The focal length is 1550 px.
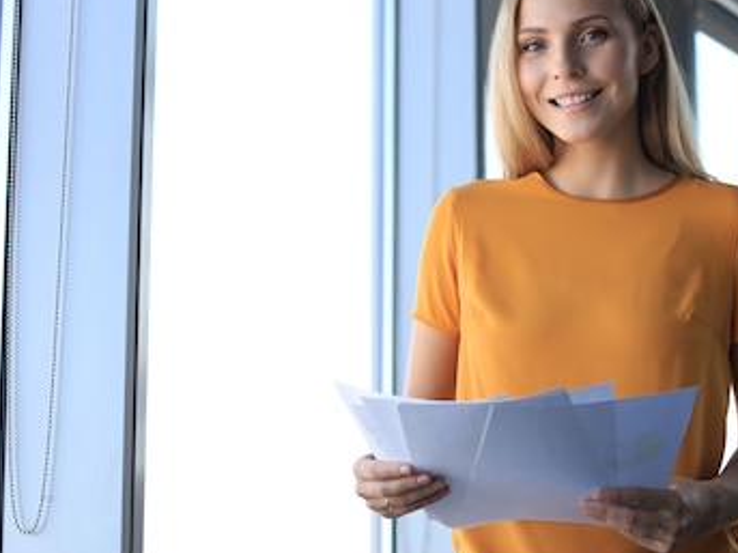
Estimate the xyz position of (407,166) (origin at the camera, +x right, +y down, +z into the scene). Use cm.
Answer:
(9, -25, 353)

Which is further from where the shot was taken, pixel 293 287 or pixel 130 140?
pixel 293 287

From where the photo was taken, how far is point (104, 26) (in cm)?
250

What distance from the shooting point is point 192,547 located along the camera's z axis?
8.88ft

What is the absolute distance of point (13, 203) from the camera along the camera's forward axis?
2370 mm

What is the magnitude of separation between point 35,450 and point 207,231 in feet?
2.06

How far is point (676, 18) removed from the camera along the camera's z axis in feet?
14.6

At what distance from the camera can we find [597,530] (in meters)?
1.86

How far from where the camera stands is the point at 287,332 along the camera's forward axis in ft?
9.98

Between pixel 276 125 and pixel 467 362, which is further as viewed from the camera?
pixel 276 125

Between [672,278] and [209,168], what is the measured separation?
114cm

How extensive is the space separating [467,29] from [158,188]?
118cm

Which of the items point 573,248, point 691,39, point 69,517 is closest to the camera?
point 573,248

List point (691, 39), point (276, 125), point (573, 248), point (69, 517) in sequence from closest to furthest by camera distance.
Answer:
point (573, 248)
point (69, 517)
point (276, 125)
point (691, 39)

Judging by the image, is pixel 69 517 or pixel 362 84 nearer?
pixel 69 517

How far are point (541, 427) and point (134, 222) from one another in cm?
104

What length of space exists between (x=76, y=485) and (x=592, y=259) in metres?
0.90

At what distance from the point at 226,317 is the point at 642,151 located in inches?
39.2

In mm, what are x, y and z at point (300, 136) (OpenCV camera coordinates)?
(-139, -282, 3151)

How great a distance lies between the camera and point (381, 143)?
3523mm

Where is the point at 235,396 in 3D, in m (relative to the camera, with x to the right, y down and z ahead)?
(-0.24, 0.22, 2.86)

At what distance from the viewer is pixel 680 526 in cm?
172

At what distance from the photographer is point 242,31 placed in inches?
118
